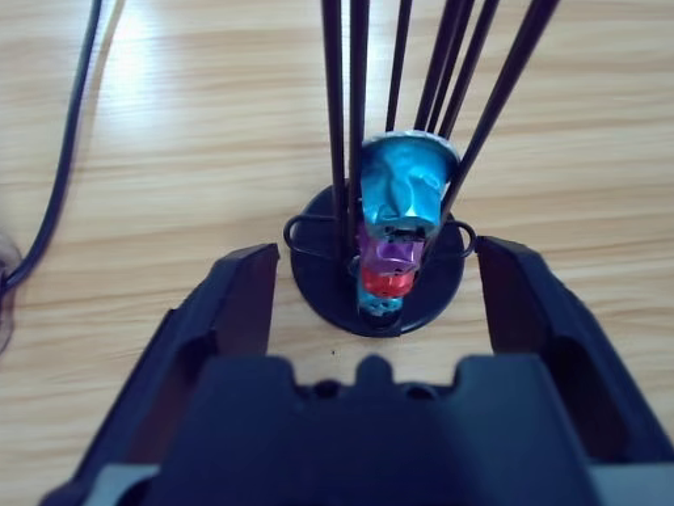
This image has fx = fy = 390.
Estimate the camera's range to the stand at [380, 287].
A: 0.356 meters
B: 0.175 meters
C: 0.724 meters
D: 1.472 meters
B
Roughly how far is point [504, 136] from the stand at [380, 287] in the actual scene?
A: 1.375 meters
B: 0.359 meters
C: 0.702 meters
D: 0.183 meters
D
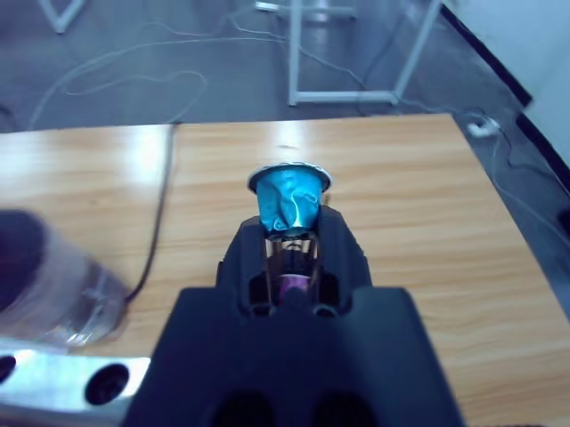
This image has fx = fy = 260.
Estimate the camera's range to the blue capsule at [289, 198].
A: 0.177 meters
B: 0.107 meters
B
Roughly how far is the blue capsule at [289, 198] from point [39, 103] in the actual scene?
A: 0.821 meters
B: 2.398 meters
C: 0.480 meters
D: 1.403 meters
B
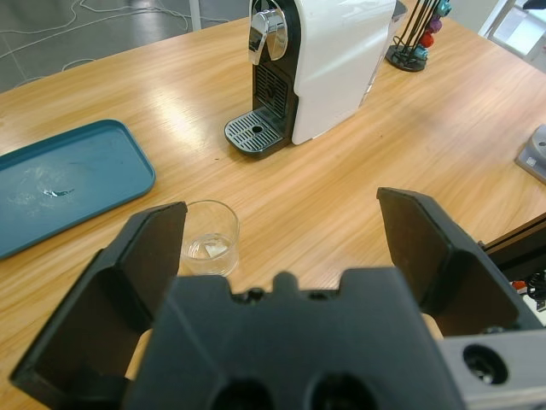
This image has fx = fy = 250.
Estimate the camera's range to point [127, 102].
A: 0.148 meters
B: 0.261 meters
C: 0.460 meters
C
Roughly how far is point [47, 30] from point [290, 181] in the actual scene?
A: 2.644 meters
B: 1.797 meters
A
